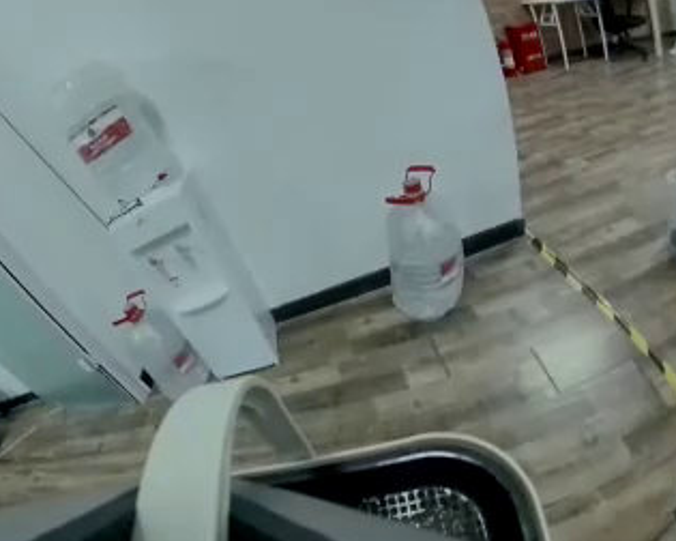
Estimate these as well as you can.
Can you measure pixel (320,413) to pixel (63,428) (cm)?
146 cm
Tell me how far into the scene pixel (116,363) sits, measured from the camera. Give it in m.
1.15 m
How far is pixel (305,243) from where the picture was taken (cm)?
129 cm
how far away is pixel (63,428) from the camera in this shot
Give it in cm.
119 cm
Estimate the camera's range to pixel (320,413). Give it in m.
1.07 m
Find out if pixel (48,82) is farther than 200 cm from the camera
no
